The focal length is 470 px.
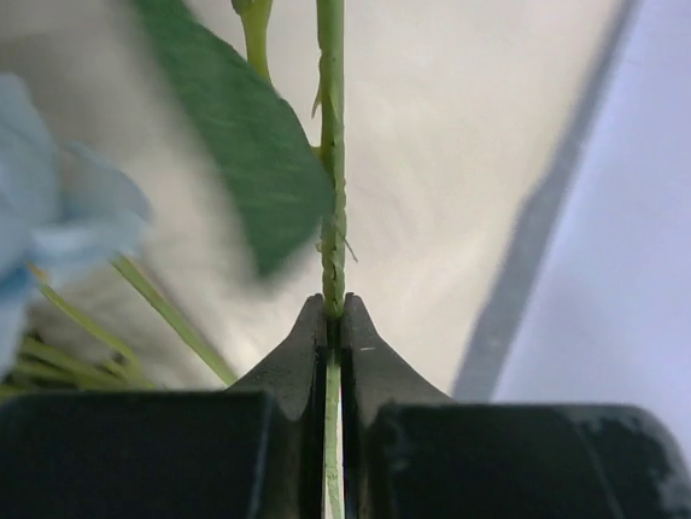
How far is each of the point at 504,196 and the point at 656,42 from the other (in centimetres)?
16.1

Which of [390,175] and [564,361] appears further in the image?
[564,361]

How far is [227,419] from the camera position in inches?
1.29

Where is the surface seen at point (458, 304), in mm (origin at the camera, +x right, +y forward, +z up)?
(92, 386, -37)

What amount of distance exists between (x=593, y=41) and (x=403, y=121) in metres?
0.18

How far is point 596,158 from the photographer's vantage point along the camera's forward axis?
41.4 centimetres

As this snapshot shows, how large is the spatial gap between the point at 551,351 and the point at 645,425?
0.60 meters

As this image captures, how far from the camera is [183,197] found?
17.1 centimetres

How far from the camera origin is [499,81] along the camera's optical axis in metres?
0.26

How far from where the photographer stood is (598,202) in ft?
1.44

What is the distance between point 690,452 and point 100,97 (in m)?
0.61

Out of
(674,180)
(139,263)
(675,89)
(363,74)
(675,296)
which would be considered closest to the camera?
(139,263)

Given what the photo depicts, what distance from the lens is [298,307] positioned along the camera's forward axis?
25.0 cm

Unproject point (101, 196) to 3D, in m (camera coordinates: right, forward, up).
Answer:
(-0.056, 0.106, 0.014)

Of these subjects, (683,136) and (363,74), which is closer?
(363,74)

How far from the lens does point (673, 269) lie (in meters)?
0.41

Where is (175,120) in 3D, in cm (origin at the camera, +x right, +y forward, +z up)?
(-5.6, 15.3, 4.6)

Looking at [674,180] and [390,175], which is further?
[674,180]

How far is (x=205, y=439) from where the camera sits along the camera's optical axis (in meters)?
0.03

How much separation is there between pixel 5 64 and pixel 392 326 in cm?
26.6

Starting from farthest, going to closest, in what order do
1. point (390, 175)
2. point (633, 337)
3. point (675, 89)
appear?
point (633, 337), point (675, 89), point (390, 175)

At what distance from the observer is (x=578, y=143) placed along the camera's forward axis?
38.6 centimetres

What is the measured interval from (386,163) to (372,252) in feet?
0.18
